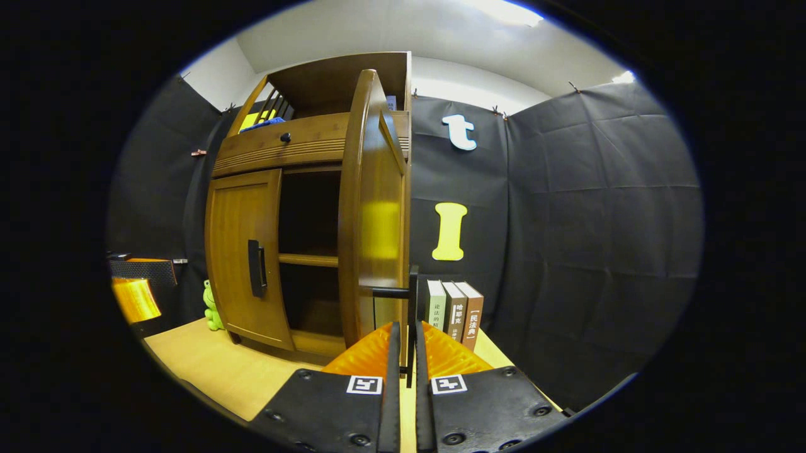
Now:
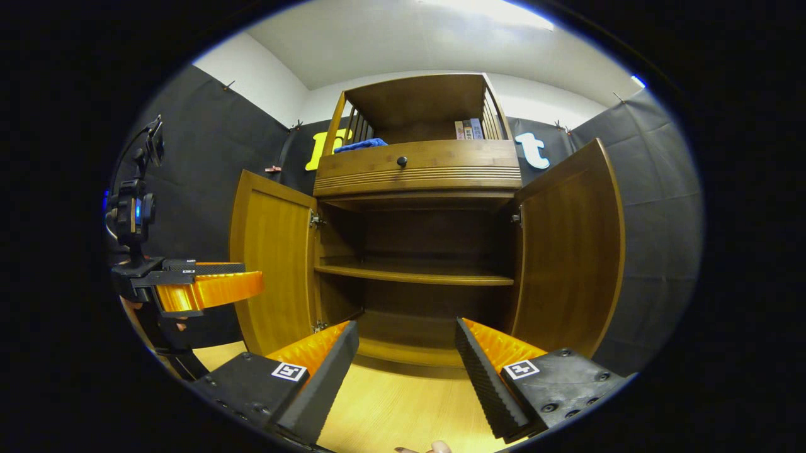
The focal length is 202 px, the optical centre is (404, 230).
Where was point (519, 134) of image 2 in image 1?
[447, 115]
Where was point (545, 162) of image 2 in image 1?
[472, 144]
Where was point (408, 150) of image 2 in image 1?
[298, 125]
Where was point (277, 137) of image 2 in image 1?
[208, 121]
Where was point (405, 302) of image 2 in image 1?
[312, 288]
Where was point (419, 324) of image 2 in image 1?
[327, 312]
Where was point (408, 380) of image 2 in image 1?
hidden
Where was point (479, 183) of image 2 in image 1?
hidden
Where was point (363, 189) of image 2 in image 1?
[249, 168]
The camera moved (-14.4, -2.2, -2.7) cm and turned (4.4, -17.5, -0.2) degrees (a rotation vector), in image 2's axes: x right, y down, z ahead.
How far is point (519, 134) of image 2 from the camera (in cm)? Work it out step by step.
Same point in image 1: (447, 115)
Lens distortion: too large to triangulate
Depth by eye ≈ 93.4 cm
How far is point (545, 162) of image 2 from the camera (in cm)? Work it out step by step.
Same point in image 1: (472, 144)
Lens distortion: too large to triangulate
Depth by eye ≈ 86.3 cm
